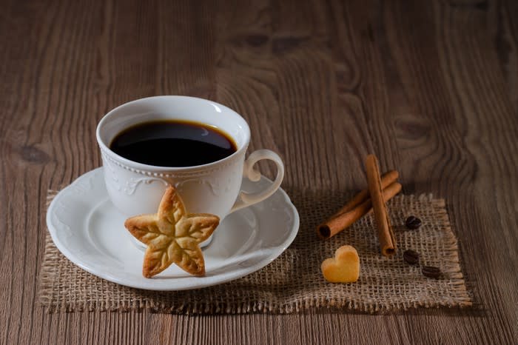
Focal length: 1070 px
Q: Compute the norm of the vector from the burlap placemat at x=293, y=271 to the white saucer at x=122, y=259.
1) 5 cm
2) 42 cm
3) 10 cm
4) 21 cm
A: 3) 10 cm
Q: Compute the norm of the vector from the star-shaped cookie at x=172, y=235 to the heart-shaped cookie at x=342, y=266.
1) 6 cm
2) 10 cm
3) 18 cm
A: 2) 10 cm
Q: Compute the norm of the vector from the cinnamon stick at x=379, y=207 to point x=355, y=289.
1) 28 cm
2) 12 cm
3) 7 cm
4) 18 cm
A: 3) 7 cm
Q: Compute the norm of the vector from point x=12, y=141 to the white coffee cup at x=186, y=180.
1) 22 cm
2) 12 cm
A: 1) 22 cm
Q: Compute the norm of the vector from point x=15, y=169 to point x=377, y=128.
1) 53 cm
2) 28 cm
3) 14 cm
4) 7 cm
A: 2) 28 cm
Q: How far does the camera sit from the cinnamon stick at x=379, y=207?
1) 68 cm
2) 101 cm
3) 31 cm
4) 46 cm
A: 1) 68 cm
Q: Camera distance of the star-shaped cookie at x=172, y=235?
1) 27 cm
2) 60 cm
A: 2) 60 cm
